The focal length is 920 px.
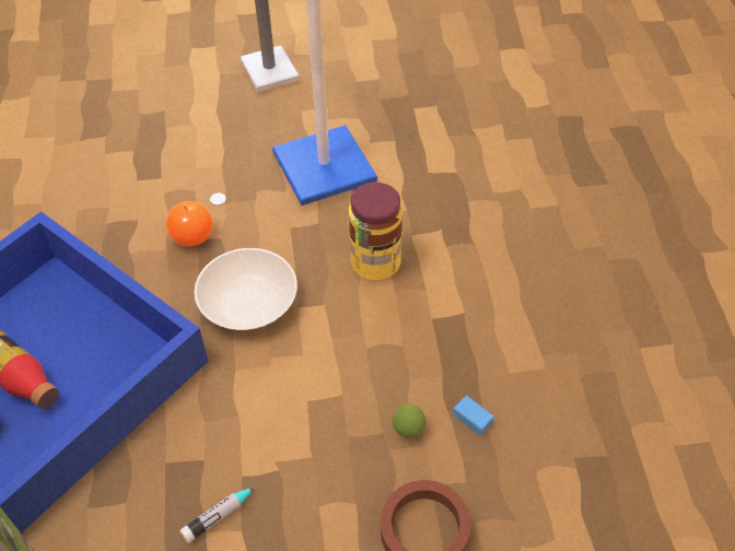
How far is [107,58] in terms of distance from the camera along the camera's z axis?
1.552 m

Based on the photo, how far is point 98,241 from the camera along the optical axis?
4.295 ft

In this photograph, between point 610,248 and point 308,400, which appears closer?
point 308,400

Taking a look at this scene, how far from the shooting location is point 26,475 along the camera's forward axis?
1010 millimetres

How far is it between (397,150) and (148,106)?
40.7cm

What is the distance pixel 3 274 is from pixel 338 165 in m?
0.487

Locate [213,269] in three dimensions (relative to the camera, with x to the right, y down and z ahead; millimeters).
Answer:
(-206, -8, 1245)

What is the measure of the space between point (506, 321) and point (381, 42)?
0.603m

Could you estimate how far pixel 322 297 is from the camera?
1244mm

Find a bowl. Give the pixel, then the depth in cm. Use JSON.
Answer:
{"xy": [245, 289], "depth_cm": 125.0}

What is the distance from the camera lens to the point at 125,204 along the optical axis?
1351 mm

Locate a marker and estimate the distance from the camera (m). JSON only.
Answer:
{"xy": [214, 515], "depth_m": 1.040}

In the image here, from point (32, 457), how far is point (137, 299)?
0.224 metres

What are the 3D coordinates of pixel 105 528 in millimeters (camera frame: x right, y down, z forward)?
(-295, 286, 1050)

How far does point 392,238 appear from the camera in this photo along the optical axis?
119.7 cm

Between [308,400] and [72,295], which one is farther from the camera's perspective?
[72,295]

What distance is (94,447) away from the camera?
3.534ft

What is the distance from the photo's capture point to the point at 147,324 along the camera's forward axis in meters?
1.207
